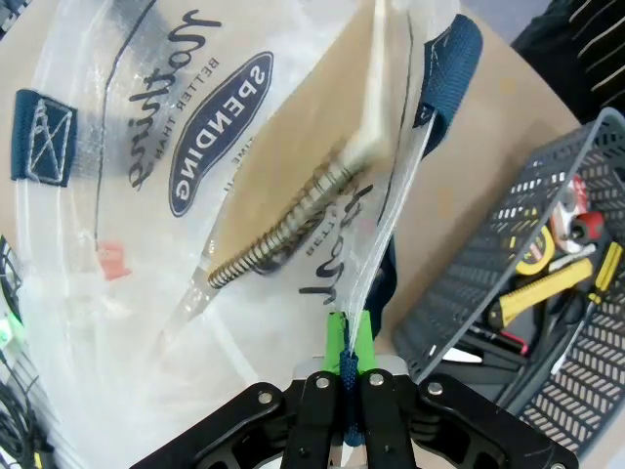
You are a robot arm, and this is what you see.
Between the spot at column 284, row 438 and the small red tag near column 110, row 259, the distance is 328 millimeters.
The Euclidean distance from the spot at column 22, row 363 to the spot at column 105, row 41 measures 579 millimeters.
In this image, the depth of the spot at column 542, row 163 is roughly 296 millimeters.
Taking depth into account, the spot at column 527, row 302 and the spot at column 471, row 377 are 109 millimeters apart.
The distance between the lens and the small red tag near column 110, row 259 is 340 millimeters.
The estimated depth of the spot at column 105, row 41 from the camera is 317 millimeters.
